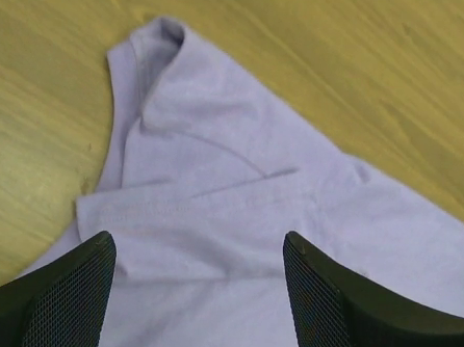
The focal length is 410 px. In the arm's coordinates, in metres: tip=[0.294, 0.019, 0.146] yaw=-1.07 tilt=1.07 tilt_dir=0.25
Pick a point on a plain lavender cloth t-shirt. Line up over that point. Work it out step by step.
Plain lavender cloth t-shirt: pixel (214, 169)
Going straight down, the gripper lands at: (123, 246)
Error right in the picture ~ 0.067 m
Error up in the picture ~ 0.057 m
Picture right, in the arm's axes = (cos(yaw), sin(yaw)) = (cos(-1.07), sin(-1.07)) = (0.480, -0.877)
Picture up, in the arm's axes = (-sin(yaw), cos(yaw)) = (0.877, 0.480)
Move = error right * picture right + error up * picture up = 0.067 * (0.480, -0.877) + 0.057 * (0.877, 0.480) = (0.082, -0.031) m
New position = tip + move = (0.294, 0.019) + (0.082, -0.031) = (0.376, -0.012) m
Length of the move = sqrt(0.082**2 + (-0.031)**2) = 0.088 m
Lined up before the move (within 0.02 m)? 0.088 >= 0.02, so no
